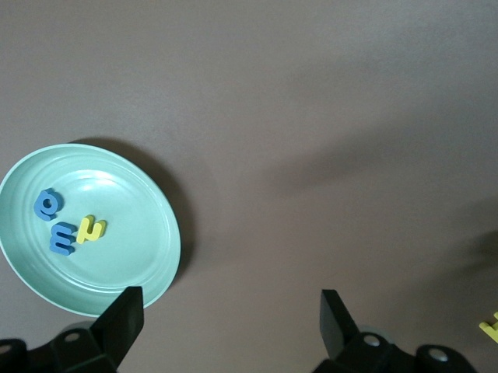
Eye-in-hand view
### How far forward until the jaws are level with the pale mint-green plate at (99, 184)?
Approximately 16.1 cm

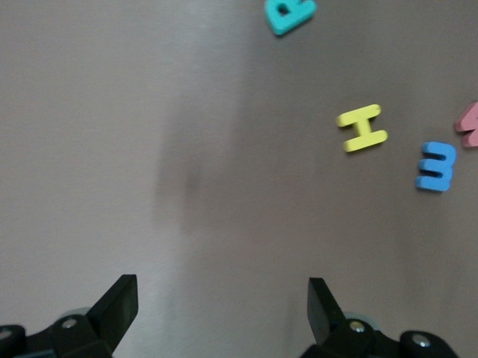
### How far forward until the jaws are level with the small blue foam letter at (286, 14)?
Approximately 6.2 cm

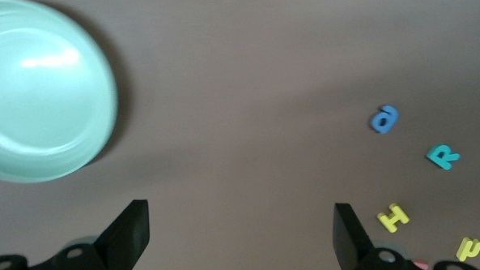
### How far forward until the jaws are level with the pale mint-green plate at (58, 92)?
Approximately 19.5 cm

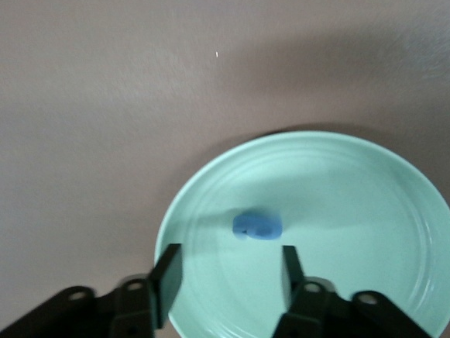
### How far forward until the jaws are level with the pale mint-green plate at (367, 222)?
Approximately 4.4 cm

